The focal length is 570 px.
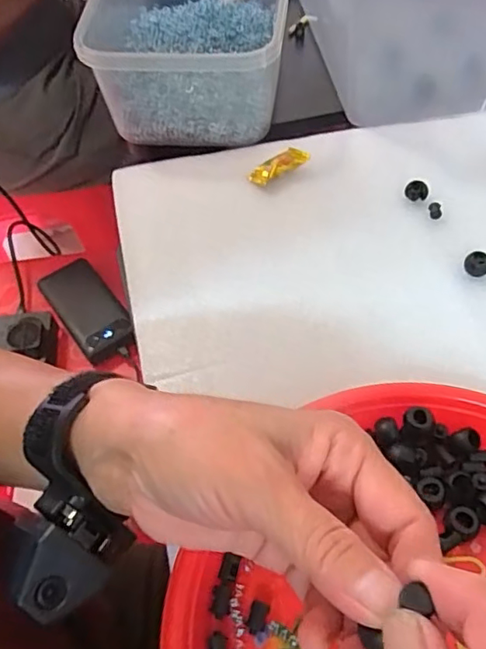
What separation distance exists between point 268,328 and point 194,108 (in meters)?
0.220

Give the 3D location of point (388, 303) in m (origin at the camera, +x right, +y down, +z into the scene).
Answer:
(0.102, -0.014, 0.384)

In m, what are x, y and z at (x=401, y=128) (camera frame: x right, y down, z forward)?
(0.144, -0.173, 0.500)

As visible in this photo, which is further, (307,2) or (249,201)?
(307,2)

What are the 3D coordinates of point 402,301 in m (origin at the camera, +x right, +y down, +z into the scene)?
(0.112, -0.015, 0.384)

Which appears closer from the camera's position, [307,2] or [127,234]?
[127,234]

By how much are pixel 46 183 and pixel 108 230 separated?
0.113 metres

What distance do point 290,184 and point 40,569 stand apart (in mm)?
342

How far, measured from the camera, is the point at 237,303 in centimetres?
39.7

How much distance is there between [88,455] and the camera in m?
0.232

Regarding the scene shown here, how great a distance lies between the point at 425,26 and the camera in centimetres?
56.0

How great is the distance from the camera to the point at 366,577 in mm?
163

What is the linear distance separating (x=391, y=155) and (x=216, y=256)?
0.179 meters

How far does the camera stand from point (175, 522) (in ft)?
0.693

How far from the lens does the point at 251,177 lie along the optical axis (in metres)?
0.465

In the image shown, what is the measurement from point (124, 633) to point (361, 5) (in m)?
0.613

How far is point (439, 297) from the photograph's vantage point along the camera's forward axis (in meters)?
0.382

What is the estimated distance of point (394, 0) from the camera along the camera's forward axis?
559 millimetres

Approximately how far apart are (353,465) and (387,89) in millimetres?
535

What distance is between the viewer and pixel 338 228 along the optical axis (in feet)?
1.423

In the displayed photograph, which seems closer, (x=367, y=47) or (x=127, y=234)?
(x=127, y=234)
